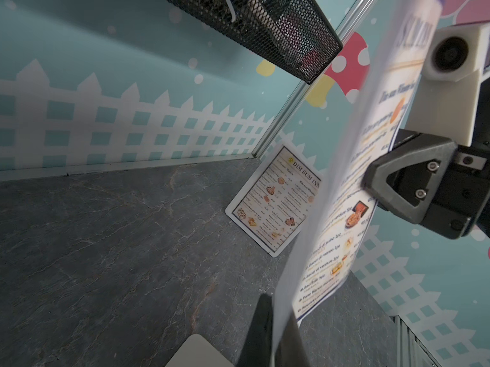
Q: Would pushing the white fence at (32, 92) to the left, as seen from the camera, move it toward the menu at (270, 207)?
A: no
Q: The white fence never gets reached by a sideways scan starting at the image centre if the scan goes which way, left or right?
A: right
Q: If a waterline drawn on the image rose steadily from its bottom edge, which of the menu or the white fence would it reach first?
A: the menu
